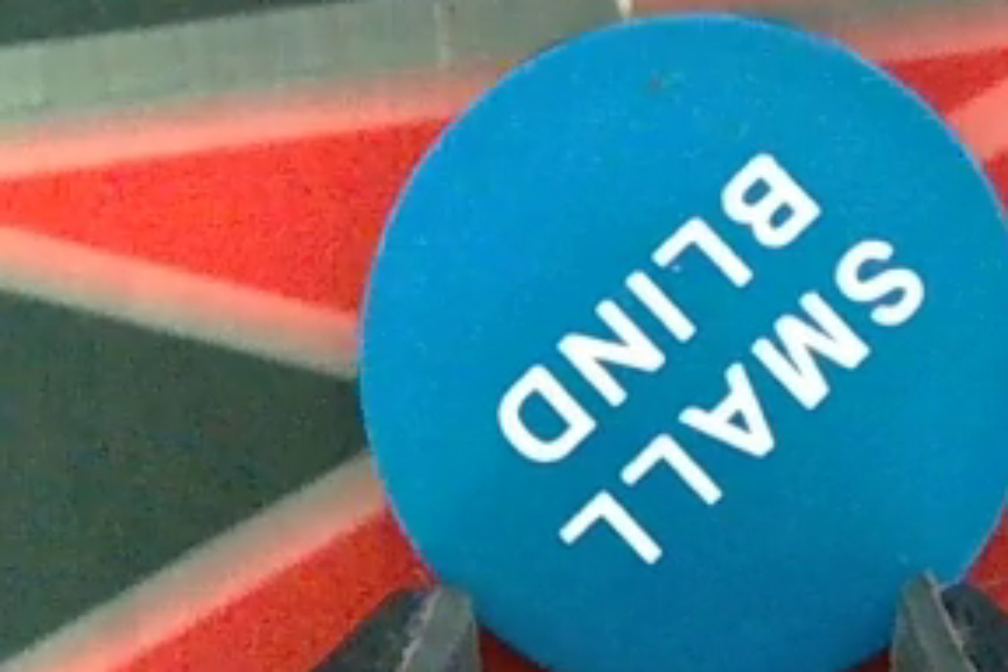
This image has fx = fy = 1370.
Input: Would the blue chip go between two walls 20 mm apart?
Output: nope
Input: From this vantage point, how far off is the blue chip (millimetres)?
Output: 95 mm
